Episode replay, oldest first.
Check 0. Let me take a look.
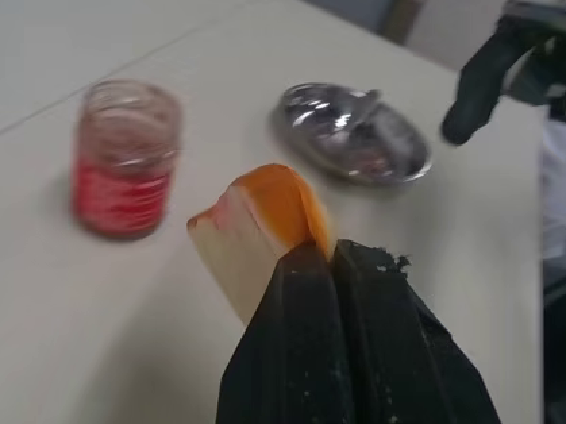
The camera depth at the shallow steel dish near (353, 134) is 0.485 metres.
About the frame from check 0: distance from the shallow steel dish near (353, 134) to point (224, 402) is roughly 0.437 metres
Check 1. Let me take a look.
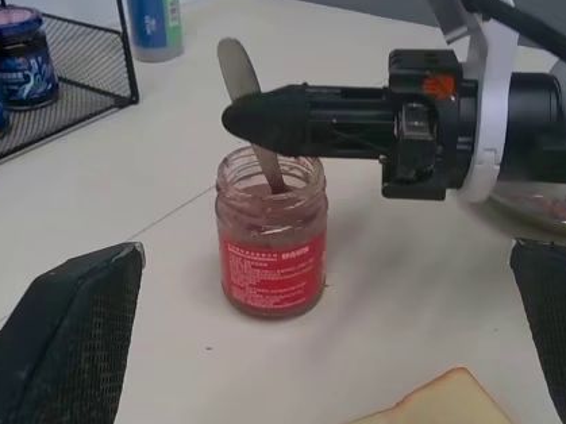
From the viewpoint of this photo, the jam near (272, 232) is 0.245 metres away.
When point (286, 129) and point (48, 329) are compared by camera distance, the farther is point (286, 129).
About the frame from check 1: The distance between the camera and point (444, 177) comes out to 0.228 metres.
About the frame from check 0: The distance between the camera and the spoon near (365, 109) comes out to 0.494 metres.
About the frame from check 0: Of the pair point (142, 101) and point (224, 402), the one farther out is point (142, 101).
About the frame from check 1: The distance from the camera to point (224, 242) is 0.265 metres.
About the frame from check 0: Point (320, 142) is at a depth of 0.459 metres.
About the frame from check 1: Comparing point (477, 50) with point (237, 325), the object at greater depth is point (237, 325).
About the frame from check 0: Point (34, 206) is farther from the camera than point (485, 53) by 0.078 metres.
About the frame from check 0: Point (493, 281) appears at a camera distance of 0.408 metres.
